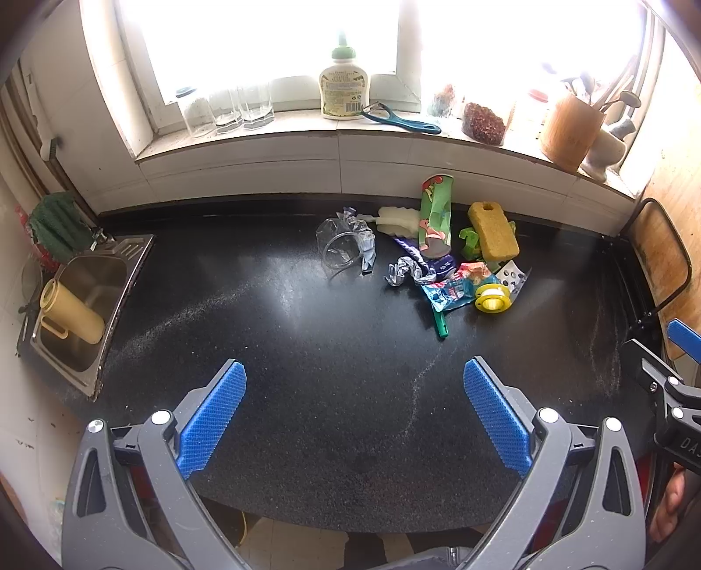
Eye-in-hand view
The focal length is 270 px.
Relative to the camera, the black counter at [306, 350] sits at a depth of 361 mm.
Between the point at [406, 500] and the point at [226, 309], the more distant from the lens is the point at [226, 309].
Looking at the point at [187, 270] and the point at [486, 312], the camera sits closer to the point at [486, 312].
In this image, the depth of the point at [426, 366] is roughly 345 mm.
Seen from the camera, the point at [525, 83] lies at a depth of 269 mm.
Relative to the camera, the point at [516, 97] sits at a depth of 275 mm.
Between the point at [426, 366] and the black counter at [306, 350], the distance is 167 mm.
